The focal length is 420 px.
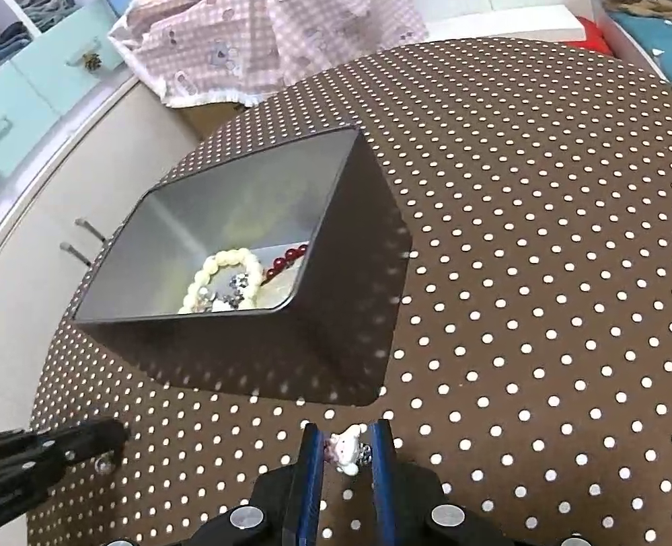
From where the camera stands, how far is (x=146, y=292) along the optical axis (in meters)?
0.23

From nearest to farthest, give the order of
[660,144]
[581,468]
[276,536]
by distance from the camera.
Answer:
[276,536], [581,468], [660,144]

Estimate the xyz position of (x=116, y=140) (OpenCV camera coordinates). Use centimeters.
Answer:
(-55.2, -35.7, 91.9)

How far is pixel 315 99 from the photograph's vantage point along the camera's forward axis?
382mm

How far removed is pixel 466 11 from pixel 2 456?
5.582 feet

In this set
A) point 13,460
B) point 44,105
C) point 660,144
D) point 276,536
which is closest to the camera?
point 276,536

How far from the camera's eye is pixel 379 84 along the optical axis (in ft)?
1.14

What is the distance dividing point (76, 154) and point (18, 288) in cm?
34.1

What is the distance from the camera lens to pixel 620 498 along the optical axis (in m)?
0.10

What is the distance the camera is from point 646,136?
185 mm

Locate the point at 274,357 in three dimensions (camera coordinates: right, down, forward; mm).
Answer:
(-22, 29, 143)

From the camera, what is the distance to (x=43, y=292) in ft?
2.40

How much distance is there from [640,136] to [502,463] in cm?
20.3

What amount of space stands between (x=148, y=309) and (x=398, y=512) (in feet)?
0.67

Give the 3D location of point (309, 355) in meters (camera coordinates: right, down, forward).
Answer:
(-0.009, 0.027, 0.134)

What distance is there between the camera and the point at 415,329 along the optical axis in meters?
0.17

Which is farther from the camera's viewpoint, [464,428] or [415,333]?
[415,333]

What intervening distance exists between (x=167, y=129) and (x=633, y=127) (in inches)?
44.57

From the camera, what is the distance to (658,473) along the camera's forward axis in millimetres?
94

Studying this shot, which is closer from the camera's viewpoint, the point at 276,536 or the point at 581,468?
the point at 276,536

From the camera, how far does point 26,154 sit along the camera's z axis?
786 mm

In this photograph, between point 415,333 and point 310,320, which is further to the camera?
point 415,333

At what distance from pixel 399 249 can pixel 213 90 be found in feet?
3.18
